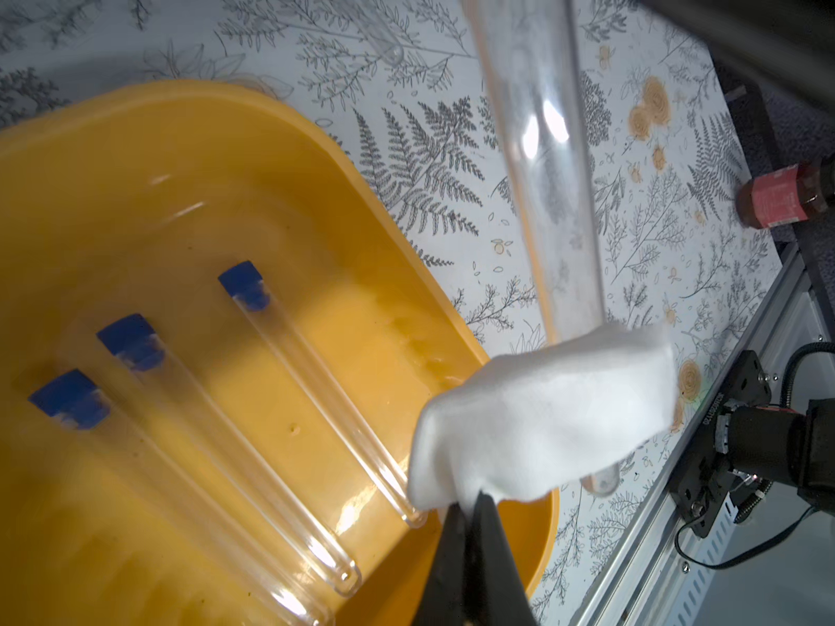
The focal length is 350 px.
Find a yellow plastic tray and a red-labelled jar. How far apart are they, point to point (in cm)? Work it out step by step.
Yellow plastic tray: at (167, 181), depth: about 14.2 cm
Red-labelled jar: at (786, 196), depth: about 37.5 cm
Offset across the image: about 46.6 cm
Depth offset = 37.5 - 14.2 = 23.3 cm
Total distance = sqrt(offset across the image^2 + depth offset^2) = sqrt(46.6^2 + 23.3^2) = 52.1 cm
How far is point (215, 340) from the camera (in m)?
0.162
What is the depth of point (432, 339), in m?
0.183
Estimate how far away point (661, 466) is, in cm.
32.4
